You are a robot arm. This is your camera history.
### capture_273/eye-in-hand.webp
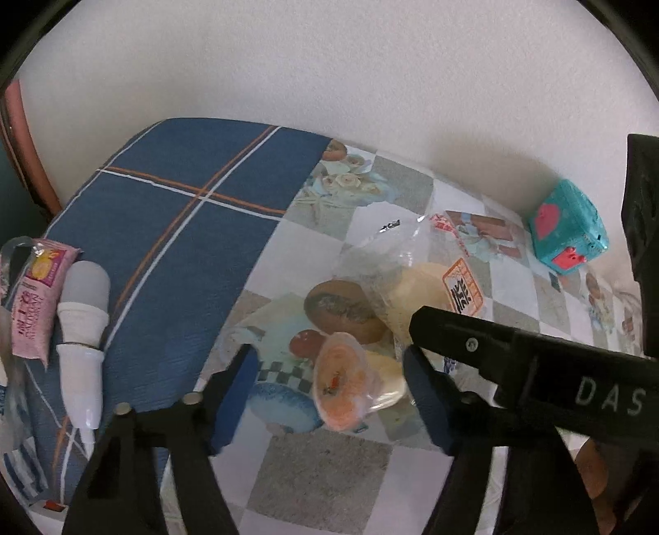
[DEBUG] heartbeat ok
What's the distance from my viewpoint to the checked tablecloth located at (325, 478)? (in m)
0.105
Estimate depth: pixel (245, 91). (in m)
0.229
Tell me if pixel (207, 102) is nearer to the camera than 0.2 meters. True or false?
false
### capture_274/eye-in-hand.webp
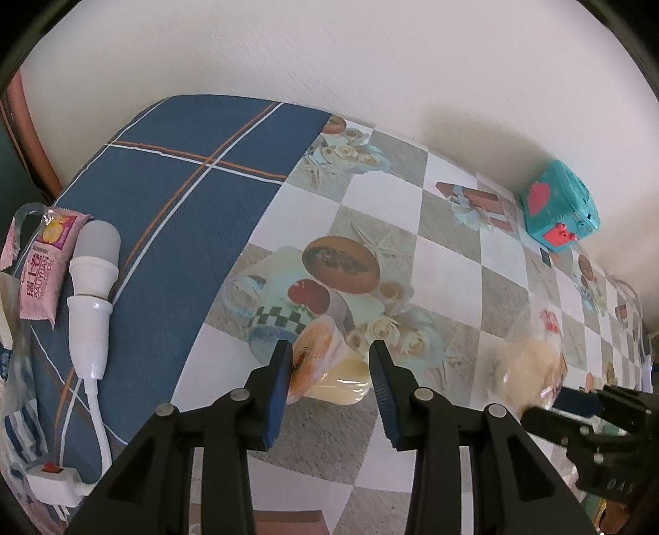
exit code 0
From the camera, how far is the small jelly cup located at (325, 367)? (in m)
0.104
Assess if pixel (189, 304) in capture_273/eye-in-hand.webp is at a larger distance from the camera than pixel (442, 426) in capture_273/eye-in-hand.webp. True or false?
true
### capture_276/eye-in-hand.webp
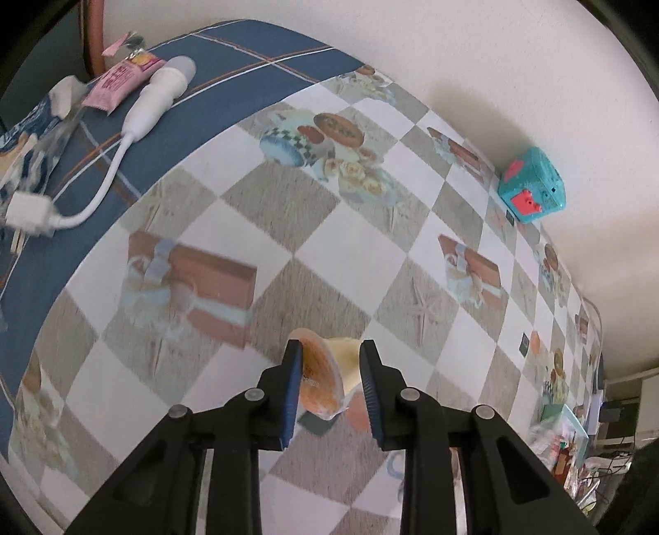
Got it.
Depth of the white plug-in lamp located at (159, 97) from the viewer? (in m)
0.133
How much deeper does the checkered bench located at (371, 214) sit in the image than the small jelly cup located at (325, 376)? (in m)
0.072
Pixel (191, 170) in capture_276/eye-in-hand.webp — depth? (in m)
0.152
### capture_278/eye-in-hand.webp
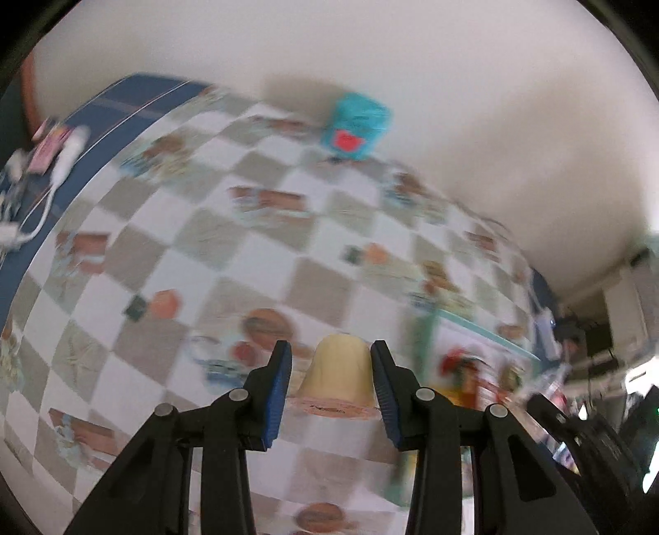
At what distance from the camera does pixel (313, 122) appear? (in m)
0.381
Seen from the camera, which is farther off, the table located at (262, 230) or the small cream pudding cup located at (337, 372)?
table
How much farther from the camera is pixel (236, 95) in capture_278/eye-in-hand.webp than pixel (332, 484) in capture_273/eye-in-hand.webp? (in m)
0.242
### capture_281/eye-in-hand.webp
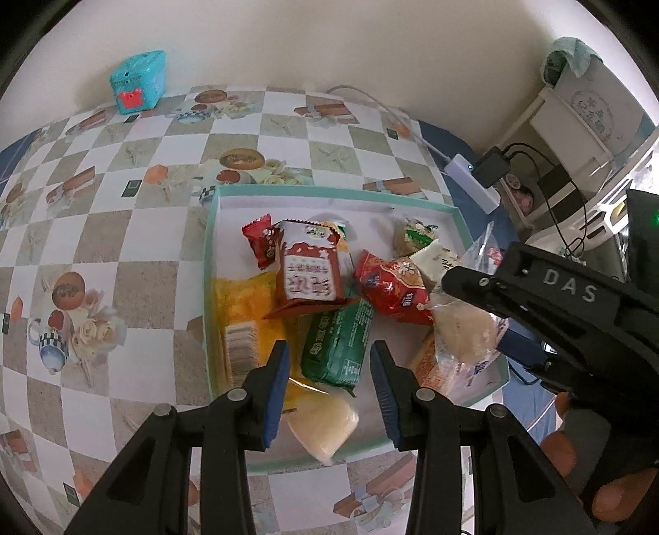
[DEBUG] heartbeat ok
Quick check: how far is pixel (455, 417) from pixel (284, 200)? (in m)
0.228
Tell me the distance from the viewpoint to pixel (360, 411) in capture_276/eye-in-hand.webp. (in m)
0.147
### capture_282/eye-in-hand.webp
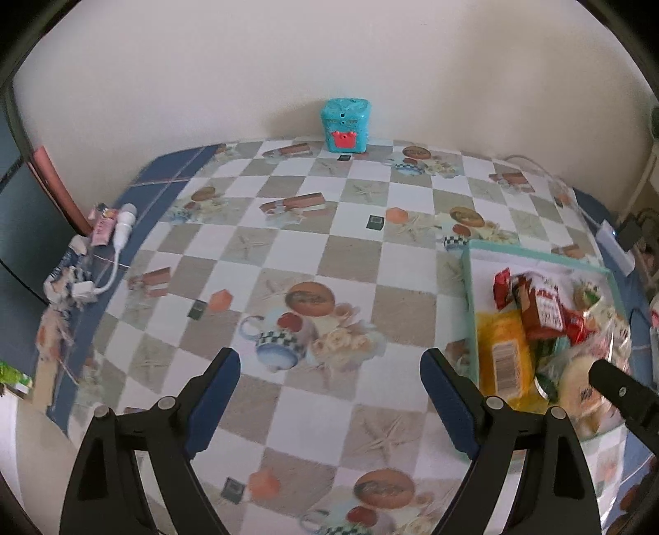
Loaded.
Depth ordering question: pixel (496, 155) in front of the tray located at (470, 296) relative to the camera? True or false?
false
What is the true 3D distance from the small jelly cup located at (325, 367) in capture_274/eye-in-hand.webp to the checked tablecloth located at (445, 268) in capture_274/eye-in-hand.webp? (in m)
0.131
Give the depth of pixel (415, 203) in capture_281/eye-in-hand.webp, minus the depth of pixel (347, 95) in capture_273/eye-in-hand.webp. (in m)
0.062
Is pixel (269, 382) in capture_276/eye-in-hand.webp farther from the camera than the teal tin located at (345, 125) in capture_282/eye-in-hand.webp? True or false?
false
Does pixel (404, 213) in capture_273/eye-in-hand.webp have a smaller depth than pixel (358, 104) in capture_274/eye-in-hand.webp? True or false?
true
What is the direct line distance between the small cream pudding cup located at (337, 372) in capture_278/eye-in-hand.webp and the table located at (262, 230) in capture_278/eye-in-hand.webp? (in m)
0.202
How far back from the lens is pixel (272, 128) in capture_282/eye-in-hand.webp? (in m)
0.467
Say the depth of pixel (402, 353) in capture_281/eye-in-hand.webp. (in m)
0.225
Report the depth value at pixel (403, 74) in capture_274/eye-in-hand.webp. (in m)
0.193
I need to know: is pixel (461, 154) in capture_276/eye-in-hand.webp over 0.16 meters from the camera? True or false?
true
